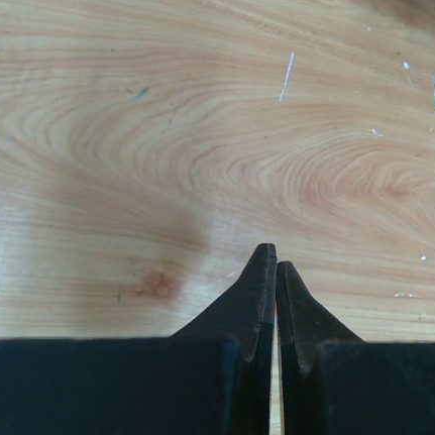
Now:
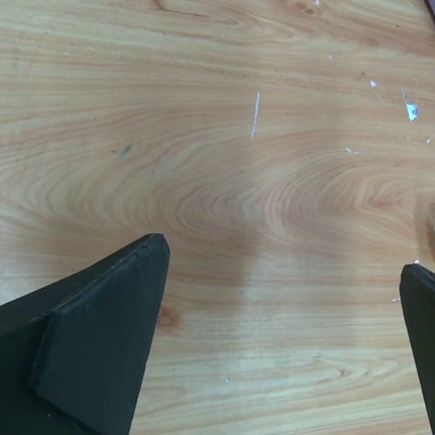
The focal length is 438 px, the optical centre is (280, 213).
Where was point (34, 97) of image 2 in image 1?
[45, 11]
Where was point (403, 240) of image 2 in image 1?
[413, 234]
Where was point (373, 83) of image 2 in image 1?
[406, 65]
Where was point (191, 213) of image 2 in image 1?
[205, 174]
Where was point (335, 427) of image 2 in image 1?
hidden
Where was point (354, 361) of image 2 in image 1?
hidden
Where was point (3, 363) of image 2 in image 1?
on the gripper
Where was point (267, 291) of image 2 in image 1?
hidden
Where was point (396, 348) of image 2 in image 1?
hidden
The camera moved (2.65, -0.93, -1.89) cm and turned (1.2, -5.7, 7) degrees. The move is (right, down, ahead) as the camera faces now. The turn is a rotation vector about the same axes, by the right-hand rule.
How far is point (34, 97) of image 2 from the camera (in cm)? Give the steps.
Match in image 1: (45, 11)
Lens distortion: small
Corrected for the turn = (45, 11) rotated by (-1.2, 5.7, -7) degrees = (79, 57)
Parallax in x = 79 - 34 = 45 px
Pixels from centre = 79 - 280 = -201 px
Depth = (focal length × move right - pixels from centre × move ahead) / parallax = (438 × 2.65 - (-201) × (-1.89)) / 45 = (1160.7 - 379.89) / 45 = 780.81 / 45 = 17.4 cm
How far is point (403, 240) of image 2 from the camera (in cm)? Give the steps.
Match in image 1: (413, 234)
Lens distortion: small
Corrected for the turn = (413, 234) rotated by (-1.2, 5.7, -7) degrees = (465, 224)
Parallax in x = 465 - 403 = 62 px
Pixels from centre = 465 - 280 = 185 px
Depth = (focal length × move right - pixels from centre × move ahead) / parallax = (438 × 2.65 - 185 × (-1.89)) / 62 = (1160.7 - (-349.65)) / 62 = 1510.35 / 62 = 24.4 cm
